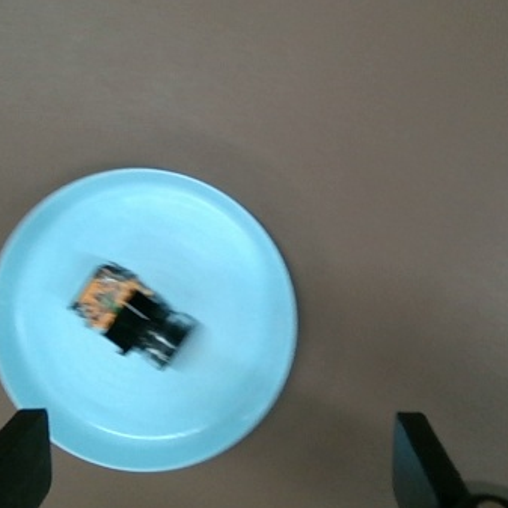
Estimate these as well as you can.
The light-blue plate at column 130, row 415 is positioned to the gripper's left.
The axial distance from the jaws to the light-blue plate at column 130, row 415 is 20.3 centimetres.
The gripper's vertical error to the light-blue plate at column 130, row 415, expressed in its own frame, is 8.0 centimetres down.
